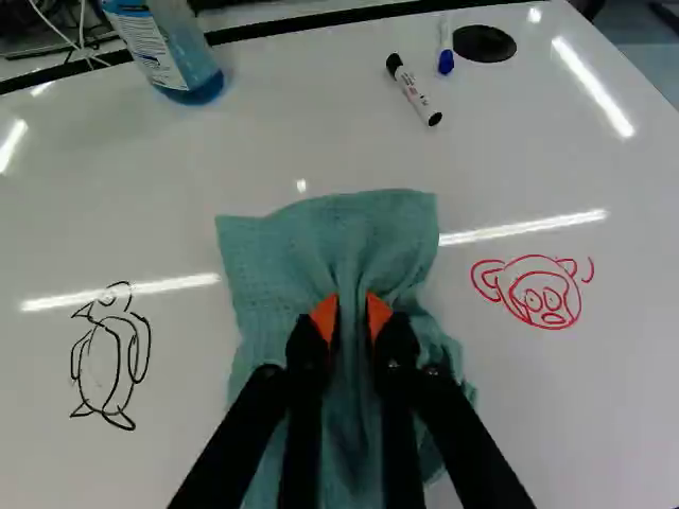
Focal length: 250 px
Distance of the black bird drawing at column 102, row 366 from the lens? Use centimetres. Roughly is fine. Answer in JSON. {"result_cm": 20}
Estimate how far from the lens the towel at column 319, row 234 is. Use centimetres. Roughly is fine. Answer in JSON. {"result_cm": 21}
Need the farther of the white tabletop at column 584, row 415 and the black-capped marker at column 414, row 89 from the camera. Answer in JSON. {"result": "black-capped marker"}
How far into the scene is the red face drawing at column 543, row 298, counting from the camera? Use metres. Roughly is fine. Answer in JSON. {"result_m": 0.21}
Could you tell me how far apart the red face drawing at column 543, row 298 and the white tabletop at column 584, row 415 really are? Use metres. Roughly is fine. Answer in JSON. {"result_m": 0.09}
